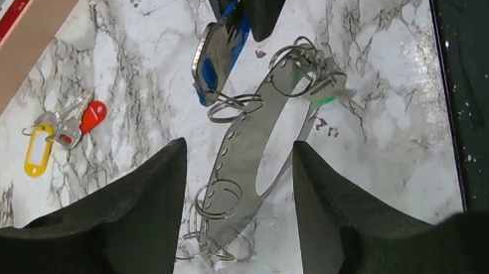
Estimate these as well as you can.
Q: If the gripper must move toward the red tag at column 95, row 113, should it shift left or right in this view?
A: left
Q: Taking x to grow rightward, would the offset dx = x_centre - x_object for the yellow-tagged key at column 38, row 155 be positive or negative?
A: positive
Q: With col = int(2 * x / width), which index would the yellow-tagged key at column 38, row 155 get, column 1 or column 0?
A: column 0
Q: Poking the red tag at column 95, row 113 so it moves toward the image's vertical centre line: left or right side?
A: left
